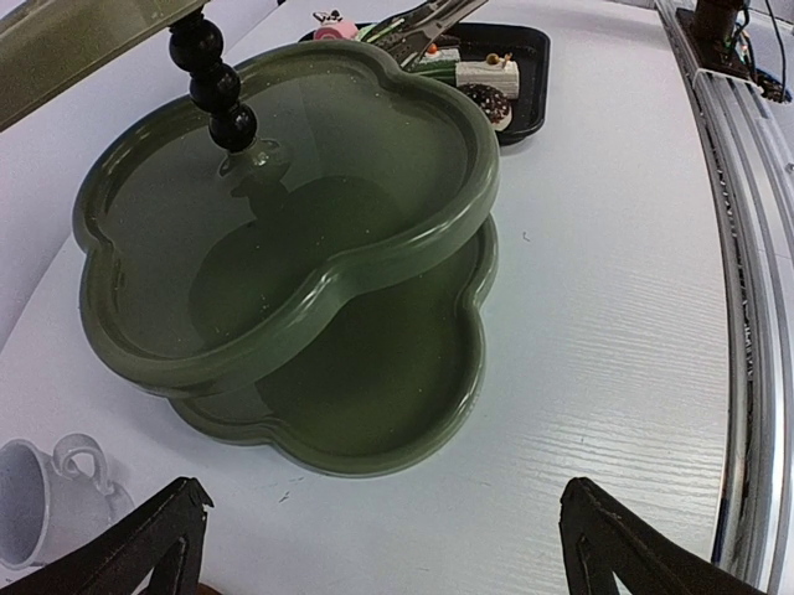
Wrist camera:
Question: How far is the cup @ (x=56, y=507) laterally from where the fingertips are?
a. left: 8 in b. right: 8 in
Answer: a. left: 8 in

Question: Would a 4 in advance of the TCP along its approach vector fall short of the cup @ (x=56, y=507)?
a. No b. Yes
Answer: a. No

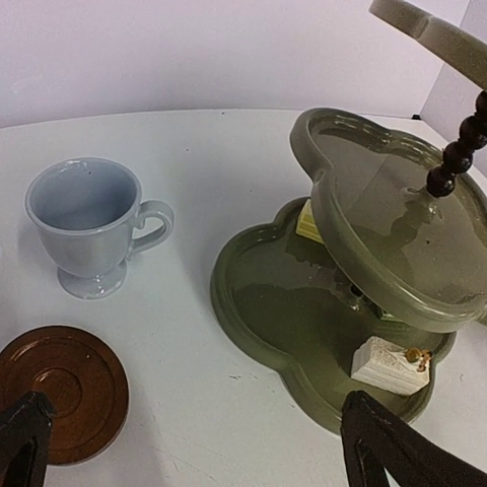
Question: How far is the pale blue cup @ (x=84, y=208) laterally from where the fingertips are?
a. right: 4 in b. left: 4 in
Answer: b. left: 4 in

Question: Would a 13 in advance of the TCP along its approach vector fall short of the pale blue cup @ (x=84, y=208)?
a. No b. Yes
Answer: a. No

